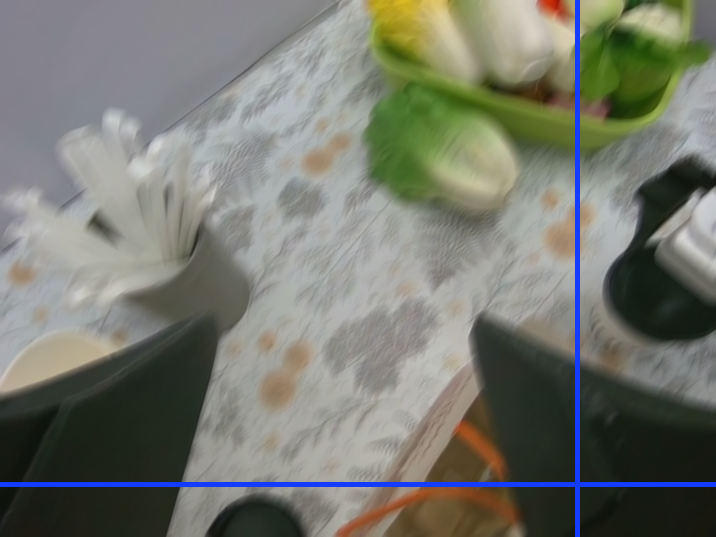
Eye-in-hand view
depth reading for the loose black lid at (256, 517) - 40.7 centimeters
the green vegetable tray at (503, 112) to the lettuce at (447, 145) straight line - 9.7 centimeters
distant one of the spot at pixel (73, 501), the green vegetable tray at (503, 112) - the green vegetable tray at (503, 112)
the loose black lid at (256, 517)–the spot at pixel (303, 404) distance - 11.3 centimeters
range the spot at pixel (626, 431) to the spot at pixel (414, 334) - 41.5 centimeters
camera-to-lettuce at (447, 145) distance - 46.4 centimeters
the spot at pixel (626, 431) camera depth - 6.8 centimeters
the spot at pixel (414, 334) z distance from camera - 48.0 centimeters
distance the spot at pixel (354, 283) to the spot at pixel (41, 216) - 30.3 centimeters
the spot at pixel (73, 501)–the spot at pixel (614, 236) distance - 56.6 centimeters
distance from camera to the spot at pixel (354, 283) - 50.5 centimeters
